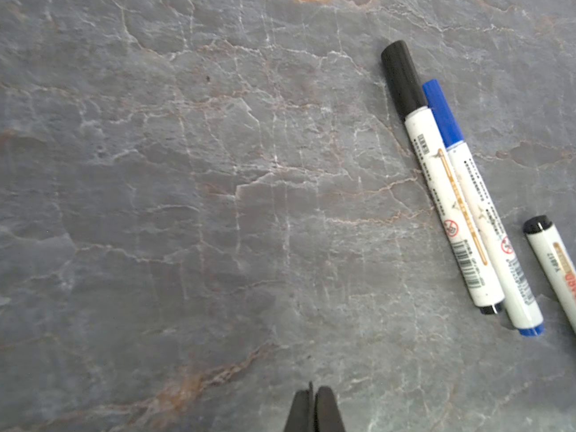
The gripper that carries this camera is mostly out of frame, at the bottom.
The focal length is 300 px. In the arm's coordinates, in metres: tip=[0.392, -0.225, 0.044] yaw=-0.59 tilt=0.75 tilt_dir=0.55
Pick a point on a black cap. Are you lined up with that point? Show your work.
Black cap: at (401, 74)
Where the gripper would land if it went straight down: (279, 387)
Offset right in the image ≈ 0.059 m
Offset up in the image ≈ 0.140 m
Image right, in the arm's axes = (cos(yaw), sin(yaw)) = (cos(-0.59), sin(-0.59)) = (0.831, -0.556)
Image up, in the arm's axes = (-sin(yaw), cos(yaw)) = (0.556, 0.831)
Move = offset right * image right + offset up * image up = 0.059 * (0.831, -0.556) + 0.140 * (0.556, 0.831) = (0.127, 0.084) m
New position = tip + move = (0.392, -0.225) + (0.127, 0.084) = (0.519, -0.141) m
Distance to move = sqrt(0.127^2 + 0.084^2) = 0.152 m
Lined up (within 0.02 m)? 0.152 >= 0.02, so no
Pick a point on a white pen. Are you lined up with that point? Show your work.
White pen: at (539, 229)
Where the gripper would land if it went straight down: (279, 387)
Offset right in the image ≈ 0.157 m
Offset up in the image ≈ 0.071 m
Image right, in the arm's axes = (cos(yaw), sin(yaw)) = (cos(-0.59), sin(-0.59)) = (0.831, -0.556)
Image up, in the arm's axes = (-sin(yaw), cos(yaw)) = (0.556, 0.831)
Move = offset right * image right + offset up * image up = 0.157 * (0.831, -0.556) + 0.071 * (0.556, 0.831) = (0.170, -0.028) m
New position = tip + move = (0.392, -0.225) + (0.170, -0.028) = (0.562, -0.253) m
Distance to move = sqrt(0.170^2 + (-0.028)^2) = 0.172 m
Lined up (within 0.02 m)? 0.172 >= 0.02, so no
